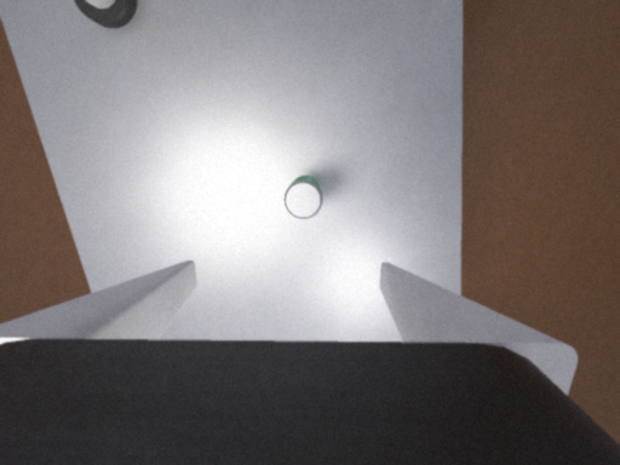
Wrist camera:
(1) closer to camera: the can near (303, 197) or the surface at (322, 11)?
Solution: The can near (303, 197).
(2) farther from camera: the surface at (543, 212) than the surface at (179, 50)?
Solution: Yes.
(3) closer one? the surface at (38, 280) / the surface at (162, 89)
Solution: The surface at (162, 89).
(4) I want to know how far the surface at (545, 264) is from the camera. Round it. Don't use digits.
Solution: Fifty-nine inches.
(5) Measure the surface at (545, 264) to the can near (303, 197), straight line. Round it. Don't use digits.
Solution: Sixty-six inches.
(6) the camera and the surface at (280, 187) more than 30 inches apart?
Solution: No.
